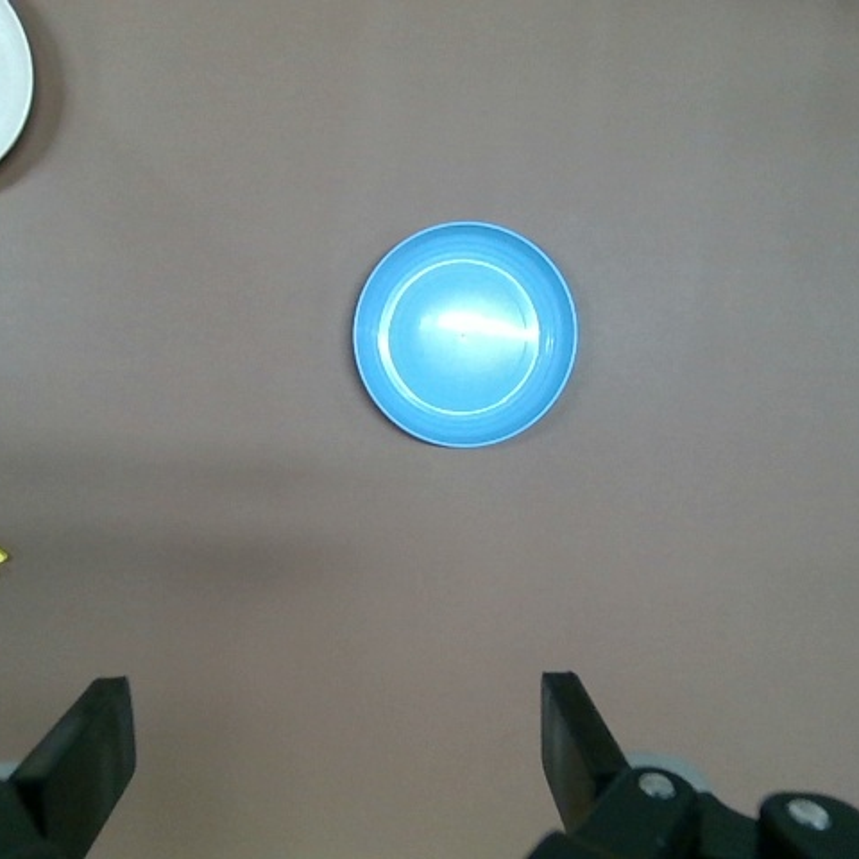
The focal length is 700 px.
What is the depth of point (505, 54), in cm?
61.3
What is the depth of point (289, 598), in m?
0.66
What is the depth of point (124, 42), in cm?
61.2
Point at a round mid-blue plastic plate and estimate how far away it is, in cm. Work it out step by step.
Position in the image: (466, 312)
Opposite edges: (353, 334), (577, 334)
Apparent span = 577 - 353 = 224 px
Real span: about 19.8 cm
Depth = focal length * real span / apparent span = 700 * 19.8 / 224 = 61.9 cm
